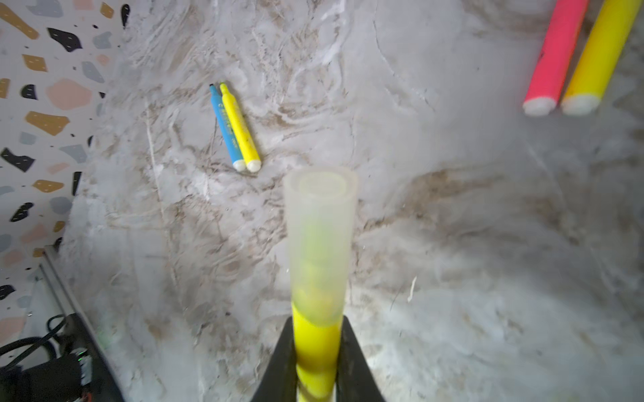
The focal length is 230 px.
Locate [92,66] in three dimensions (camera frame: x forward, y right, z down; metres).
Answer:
(0.465, -0.463, -0.256)

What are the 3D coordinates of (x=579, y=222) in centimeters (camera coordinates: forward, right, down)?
(13.3, 15.4, 1.3)

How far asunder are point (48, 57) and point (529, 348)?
0.760m

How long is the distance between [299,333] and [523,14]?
232mm

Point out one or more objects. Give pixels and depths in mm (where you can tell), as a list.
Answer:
- loose yellow pen [240, 128]: 249 mm
- held yellow pen [315, 362]: 68 mm
- clear cap [319, 236]

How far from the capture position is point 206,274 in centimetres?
26.6

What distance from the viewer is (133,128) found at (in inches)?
14.97

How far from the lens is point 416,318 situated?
6.49 inches

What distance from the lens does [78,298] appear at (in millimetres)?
406

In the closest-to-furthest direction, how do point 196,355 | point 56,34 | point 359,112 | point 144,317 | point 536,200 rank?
1. point 536,200
2. point 359,112
3. point 196,355
4. point 144,317
5. point 56,34

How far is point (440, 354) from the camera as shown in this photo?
15.6 cm

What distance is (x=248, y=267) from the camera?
239 mm

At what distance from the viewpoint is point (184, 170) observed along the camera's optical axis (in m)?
0.306

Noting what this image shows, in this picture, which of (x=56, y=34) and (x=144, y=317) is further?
(x=56, y=34)

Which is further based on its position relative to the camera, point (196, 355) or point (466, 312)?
point (196, 355)

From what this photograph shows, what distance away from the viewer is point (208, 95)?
300mm

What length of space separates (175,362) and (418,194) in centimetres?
32.8

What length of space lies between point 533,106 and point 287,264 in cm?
21.4
